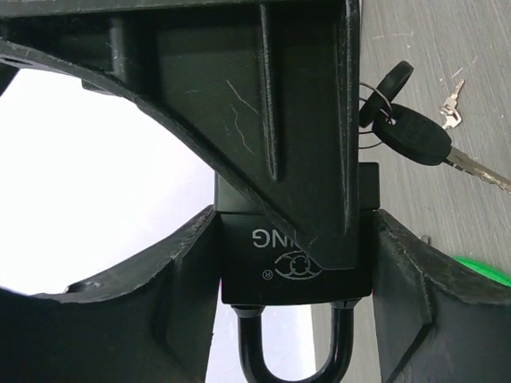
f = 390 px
Printing this photo line by line beginning at the top, would the black padlock @ (274, 276) start printing earlier than the black-headed key @ (408, 132)?
No
If the photo were cut along a vertical line running between the black padlock @ (274, 276) and the black-headed key @ (408, 132), which piece would hold the black padlock @ (274, 276), the left or right one?
Left
To crop this photo so the black padlock @ (274, 276) stays in but the black-headed key @ (408, 132) is cut off, which side should I trim from, right or left?
Right
